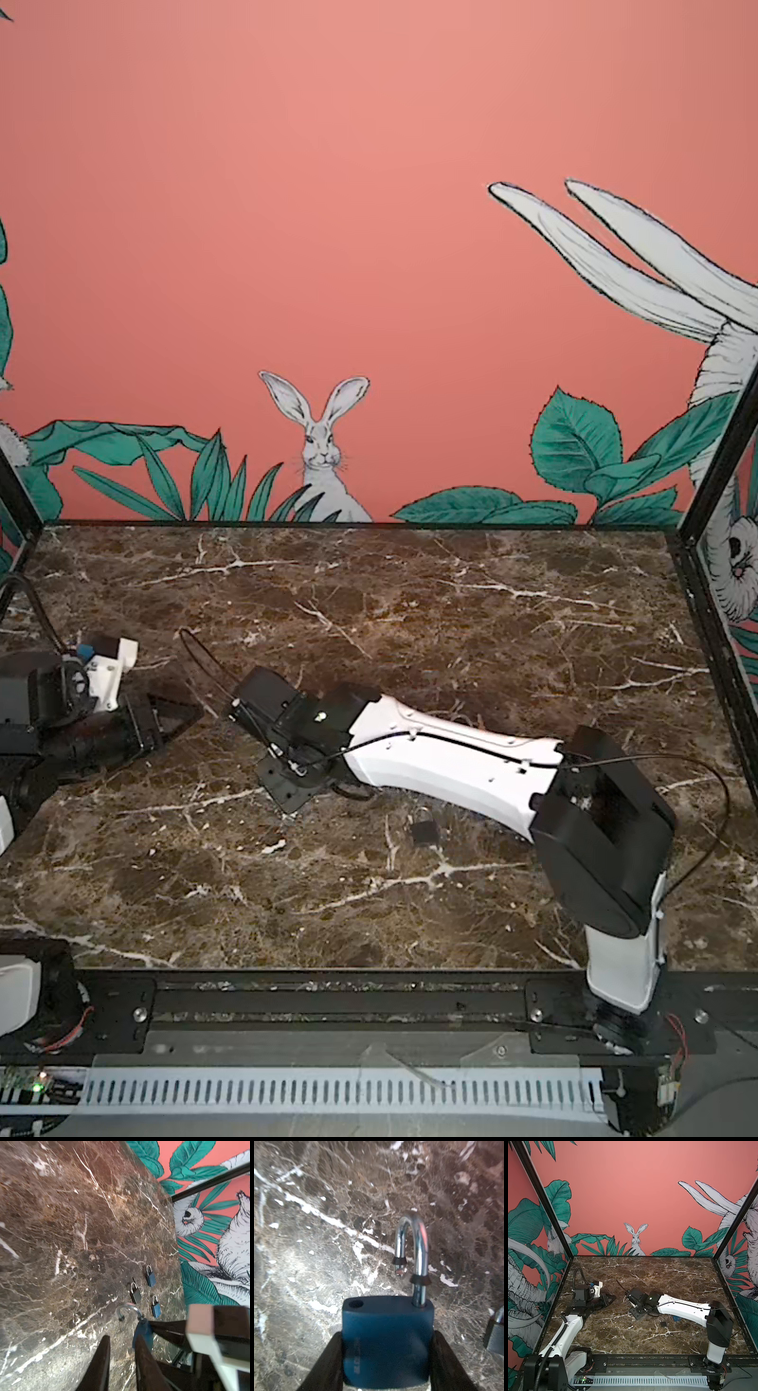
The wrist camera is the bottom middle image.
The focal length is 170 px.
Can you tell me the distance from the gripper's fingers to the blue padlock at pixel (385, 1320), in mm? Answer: 25 millimeters
